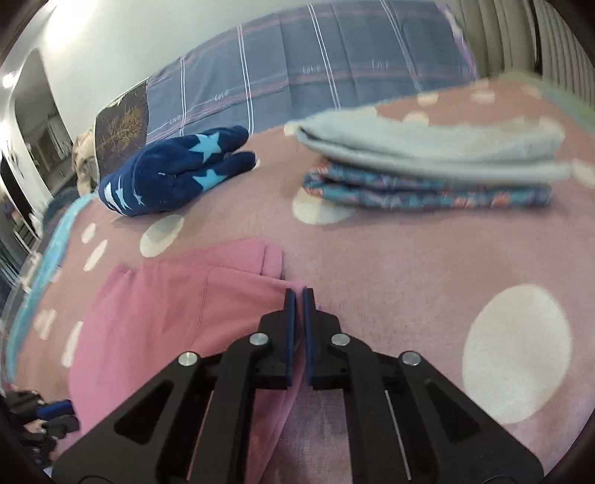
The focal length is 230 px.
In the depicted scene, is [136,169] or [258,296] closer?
[258,296]

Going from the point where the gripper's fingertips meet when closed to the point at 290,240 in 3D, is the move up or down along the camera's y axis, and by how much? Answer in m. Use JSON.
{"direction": "up", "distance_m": 0.034}

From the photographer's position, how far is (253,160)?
1.176 feet

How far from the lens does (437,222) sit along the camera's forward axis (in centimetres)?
13.0

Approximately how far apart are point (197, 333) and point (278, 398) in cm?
6.5

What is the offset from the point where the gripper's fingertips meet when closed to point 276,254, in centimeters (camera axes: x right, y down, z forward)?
(-1.6, -2.4, 2.8)

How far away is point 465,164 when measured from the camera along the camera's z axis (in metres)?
0.12

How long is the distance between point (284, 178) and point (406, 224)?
146mm

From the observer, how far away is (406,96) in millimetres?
606

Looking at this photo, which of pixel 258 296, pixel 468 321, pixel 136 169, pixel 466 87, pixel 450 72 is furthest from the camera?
pixel 450 72

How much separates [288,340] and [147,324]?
127 millimetres

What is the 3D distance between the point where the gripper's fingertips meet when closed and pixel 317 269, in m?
0.02

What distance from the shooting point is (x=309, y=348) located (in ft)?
0.26

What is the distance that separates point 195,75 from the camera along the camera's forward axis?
72.6cm

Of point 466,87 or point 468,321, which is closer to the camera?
point 468,321

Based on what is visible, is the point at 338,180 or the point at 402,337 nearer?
the point at 402,337

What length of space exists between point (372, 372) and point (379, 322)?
0.164 ft

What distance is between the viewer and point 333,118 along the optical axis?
0.514 feet

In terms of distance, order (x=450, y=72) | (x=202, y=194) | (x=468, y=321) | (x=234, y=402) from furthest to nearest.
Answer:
(x=450, y=72)
(x=202, y=194)
(x=468, y=321)
(x=234, y=402)

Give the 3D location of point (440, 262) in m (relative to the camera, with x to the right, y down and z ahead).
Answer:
(0.081, 0.015, 0.112)

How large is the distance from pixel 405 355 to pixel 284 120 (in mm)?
768

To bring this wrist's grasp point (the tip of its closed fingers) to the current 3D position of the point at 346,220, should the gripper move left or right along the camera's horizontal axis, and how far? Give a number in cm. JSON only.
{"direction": "right", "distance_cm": 3.4}

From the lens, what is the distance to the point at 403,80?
598 mm

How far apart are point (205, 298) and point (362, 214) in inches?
4.88

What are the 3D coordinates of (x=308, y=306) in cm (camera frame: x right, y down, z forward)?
(0.5, 3.2, 10.2)

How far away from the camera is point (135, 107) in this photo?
31.66 inches

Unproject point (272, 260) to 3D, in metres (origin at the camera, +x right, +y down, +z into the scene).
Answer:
(-0.017, 0.016, 0.153)
